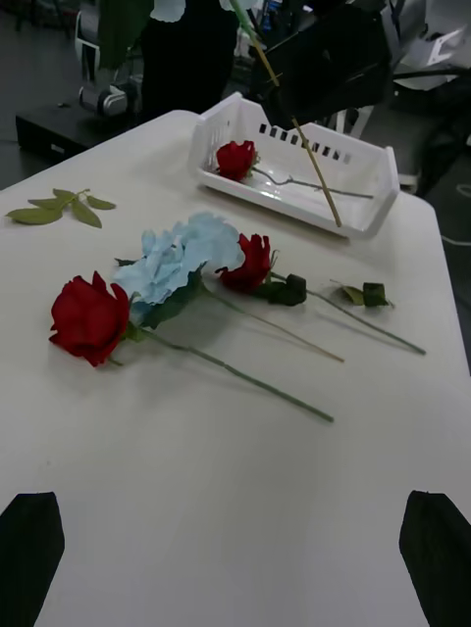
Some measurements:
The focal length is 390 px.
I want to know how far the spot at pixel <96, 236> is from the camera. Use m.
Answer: 0.543
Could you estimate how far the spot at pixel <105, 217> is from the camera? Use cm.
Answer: 58.0
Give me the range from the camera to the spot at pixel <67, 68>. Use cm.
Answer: 341.9
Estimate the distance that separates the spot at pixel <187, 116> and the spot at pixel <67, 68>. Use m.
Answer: 3.253
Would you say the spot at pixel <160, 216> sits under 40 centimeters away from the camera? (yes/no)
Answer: No.
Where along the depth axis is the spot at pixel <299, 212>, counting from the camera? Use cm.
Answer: 68.7
